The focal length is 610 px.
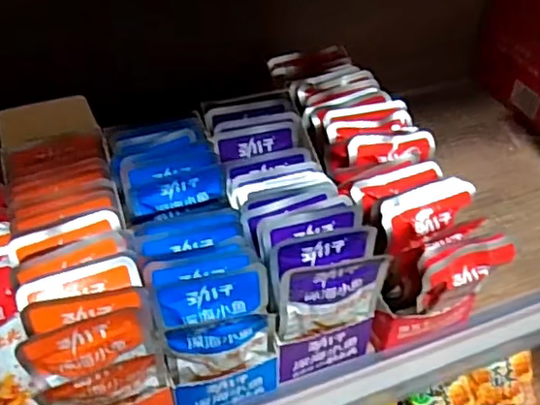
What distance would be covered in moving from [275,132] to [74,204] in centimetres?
16.7

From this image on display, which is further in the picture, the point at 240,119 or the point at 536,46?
the point at 536,46

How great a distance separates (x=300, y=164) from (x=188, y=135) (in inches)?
3.42

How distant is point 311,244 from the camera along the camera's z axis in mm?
378

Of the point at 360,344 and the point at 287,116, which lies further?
the point at 287,116

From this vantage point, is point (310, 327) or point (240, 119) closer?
point (310, 327)

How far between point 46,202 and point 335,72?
261 mm

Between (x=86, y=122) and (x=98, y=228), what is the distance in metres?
0.10

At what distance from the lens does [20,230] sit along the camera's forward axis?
0.38 metres

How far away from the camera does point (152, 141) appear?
0.44m

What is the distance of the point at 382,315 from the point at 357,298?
4.7 centimetres

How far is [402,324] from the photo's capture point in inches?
16.75

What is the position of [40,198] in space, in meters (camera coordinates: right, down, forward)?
(-0.150, -0.003, 0.397)

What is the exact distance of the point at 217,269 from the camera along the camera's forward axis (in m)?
0.37

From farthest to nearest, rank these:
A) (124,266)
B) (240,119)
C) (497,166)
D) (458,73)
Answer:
(458,73)
(497,166)
(240,119)
(124,266)

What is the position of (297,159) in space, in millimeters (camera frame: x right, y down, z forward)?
(21, -33, 467)

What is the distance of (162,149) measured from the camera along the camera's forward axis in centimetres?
43.6

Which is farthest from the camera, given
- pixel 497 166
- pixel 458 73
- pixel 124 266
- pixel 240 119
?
pixel 458 73

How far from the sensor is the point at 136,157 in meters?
0.42

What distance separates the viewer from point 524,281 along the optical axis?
0.51 meters

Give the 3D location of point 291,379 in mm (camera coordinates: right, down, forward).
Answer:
(15, 125, 429)

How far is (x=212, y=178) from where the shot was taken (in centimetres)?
43.7

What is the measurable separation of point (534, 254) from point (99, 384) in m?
0.39
